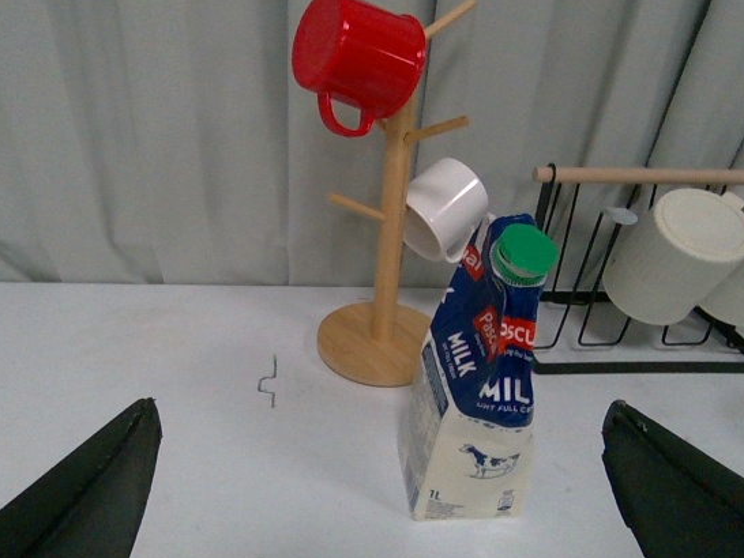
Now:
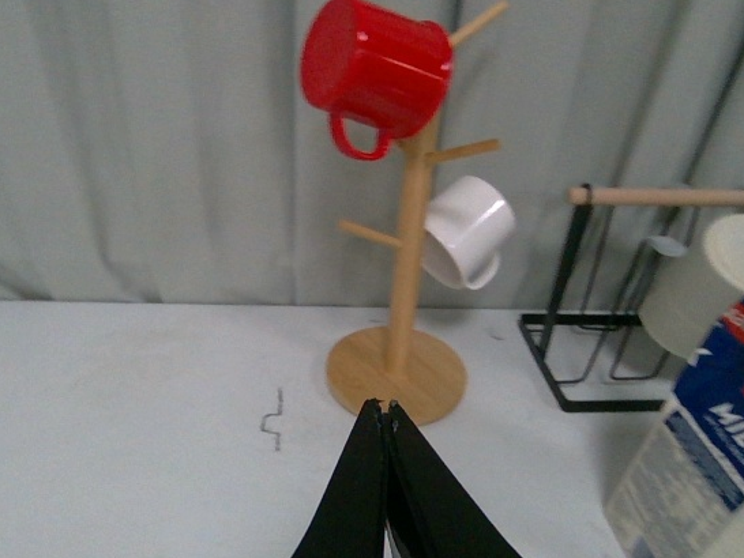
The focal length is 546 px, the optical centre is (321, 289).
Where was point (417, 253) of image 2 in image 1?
[399, 226]
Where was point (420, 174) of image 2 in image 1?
[400, 151]
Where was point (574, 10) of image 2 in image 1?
[537, 6]
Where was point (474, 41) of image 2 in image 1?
[449, 34]
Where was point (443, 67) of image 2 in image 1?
[419, 54]
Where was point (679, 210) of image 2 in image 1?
[639, 189]
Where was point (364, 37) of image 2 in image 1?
[347, 26]
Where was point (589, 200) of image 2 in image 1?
[553, 178]
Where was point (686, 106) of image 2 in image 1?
[641, 94]
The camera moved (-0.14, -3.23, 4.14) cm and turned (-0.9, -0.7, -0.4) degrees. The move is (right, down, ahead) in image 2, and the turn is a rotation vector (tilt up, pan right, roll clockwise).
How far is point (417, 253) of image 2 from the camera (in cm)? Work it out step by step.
Same point in image 1: (399, 226)
Lens distortion: small
With the camera's turn undone = (399, 226) rotated by (0.9, 0.7, 0.4) degrees = (406, 218)
Shift in y = 218 - 253 = -35 px
Pixels from centre = 218 - 289 = -71 px
Depth = (focal length · move down - pixels from centre · move ahead) / shift = (546 · (-3.23) - (-71) · 4.14) / (-35) = (-1763.58 - (-293.94)) / (-35) = -1469.64 / (-35) = 42.0 cm
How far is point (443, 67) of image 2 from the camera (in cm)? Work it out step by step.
Same point in image 1: (419, 54)
Lens distortion: small
With the camera's turn undone = (419, 54) rotated by (0.9, 0.7, 0.4) degrees = (428, 44)
Shift in y = 44 - 67 = -23 px
Pixels from centre = 44 - 289 = -245 px
Depth = (focal length · move down - pixels from centre · move ahead) / shift = (546 · (-3.23) - (-245) · 4.14) / (-23) = (-1763.58 - (-1014.3)) / (-23) = -749.28 / (-23) = 32.6 cm
